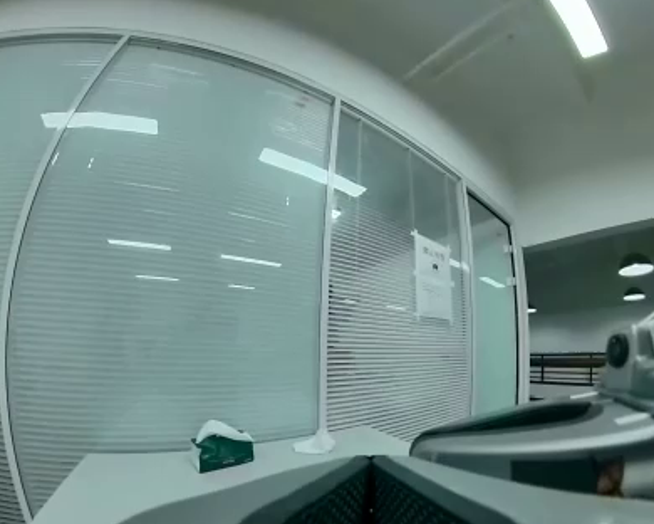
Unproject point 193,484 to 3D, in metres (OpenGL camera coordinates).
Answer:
(-0.332, -0.483, -0.412)

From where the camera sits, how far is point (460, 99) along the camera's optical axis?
2.018 meters

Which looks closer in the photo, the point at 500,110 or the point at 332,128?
the point at 332,128

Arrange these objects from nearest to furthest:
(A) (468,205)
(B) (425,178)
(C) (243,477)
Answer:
(C) (243,477)
(B) (425,178)
(A) (468,205)

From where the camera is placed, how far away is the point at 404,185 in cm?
140.2

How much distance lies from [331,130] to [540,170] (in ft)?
7.190

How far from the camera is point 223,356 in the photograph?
75.6cm

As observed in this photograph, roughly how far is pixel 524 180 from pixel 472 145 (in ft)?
2.377

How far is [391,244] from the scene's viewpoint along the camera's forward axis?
1.227m

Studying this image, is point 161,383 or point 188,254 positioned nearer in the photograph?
point 161,383

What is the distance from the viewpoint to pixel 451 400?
1.154 meters

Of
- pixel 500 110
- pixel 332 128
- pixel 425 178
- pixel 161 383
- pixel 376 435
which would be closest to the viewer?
pixel 161 383

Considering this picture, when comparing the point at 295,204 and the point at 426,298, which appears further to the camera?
the point at 426,298

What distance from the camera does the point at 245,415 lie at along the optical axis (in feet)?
2.368

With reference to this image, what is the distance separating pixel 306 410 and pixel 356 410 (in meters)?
0.217

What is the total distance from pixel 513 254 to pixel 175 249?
8.073ft

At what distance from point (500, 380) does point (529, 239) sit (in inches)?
53.58

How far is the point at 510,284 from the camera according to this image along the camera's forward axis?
1833mm

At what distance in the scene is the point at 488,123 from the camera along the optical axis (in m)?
2.220

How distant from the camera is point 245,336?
2.647ft

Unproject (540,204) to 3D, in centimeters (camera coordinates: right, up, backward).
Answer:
(195.9, 65.9, -194.4)

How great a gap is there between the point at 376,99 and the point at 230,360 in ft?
5.360

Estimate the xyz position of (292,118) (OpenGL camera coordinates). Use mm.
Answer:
(-166, 669, -1161)
